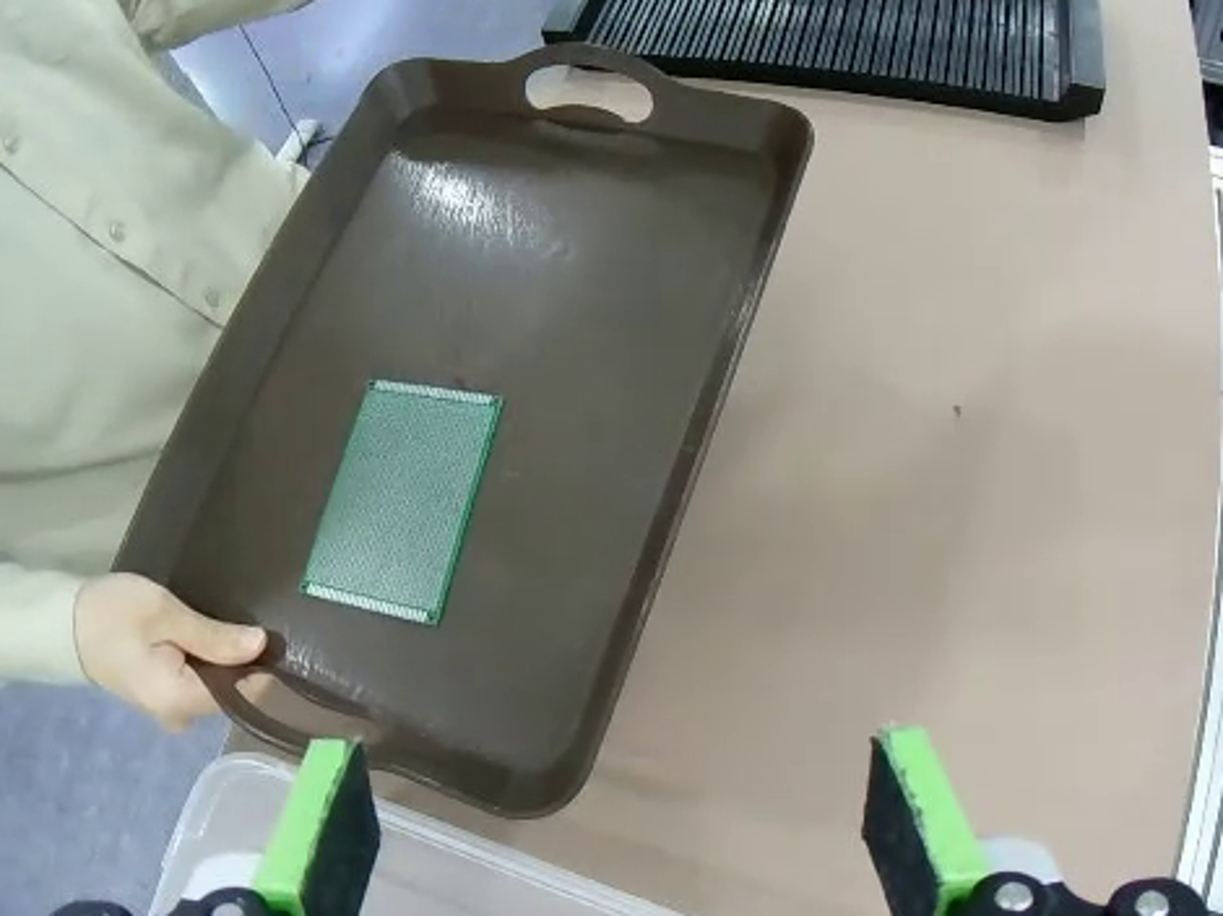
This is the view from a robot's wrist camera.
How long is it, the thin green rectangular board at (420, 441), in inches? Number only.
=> 5.1
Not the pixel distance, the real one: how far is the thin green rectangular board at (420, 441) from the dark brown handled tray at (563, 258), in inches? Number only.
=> 5.4
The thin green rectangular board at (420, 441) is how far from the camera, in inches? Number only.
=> 20.6
